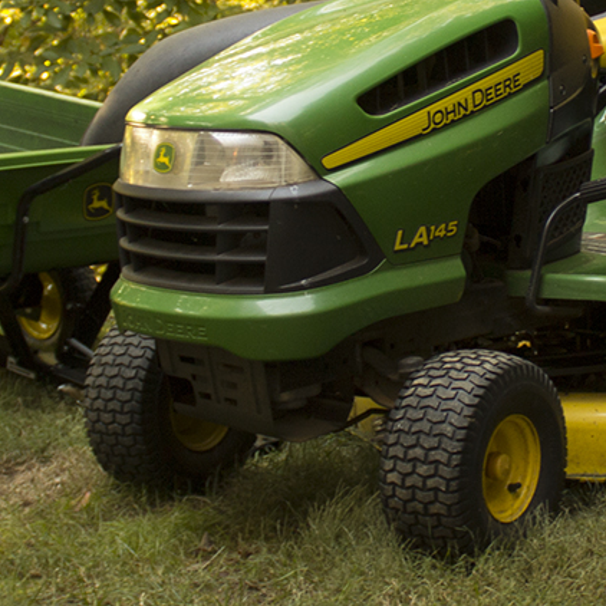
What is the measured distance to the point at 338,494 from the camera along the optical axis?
399 cm

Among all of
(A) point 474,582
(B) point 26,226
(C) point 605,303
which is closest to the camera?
(A) point 474,582

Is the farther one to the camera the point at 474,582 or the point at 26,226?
the point at 26,226

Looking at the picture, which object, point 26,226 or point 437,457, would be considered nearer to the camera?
point 437,457

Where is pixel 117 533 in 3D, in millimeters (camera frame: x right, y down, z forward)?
(-455, 561, 3838)

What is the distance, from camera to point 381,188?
3.41m

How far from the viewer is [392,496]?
345 cm

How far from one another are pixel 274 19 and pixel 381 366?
1.72 meters

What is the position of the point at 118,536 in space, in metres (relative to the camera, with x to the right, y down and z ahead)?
(-0.45, 0.57, 3.82)

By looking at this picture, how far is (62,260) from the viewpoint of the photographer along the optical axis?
5.52 meters

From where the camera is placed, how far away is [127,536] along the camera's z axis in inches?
151

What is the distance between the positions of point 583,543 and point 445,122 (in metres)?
1.01

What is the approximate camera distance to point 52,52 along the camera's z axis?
7.43 metres

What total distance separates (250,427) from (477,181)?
787 millimetres

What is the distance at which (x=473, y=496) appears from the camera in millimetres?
3407

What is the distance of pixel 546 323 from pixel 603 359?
245mm

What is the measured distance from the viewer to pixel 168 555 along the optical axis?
146 inches

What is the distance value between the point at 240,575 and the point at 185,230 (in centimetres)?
81

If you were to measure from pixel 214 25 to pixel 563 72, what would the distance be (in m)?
1.59

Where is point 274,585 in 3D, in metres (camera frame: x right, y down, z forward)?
(-0.06, 0.63, 3.51)

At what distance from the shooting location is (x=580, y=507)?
3826 mm

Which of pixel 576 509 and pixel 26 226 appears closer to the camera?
pixel 576 509

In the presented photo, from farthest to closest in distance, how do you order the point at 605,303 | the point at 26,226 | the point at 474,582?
the point at 26,226, the point at 605,303, the point at 474,582
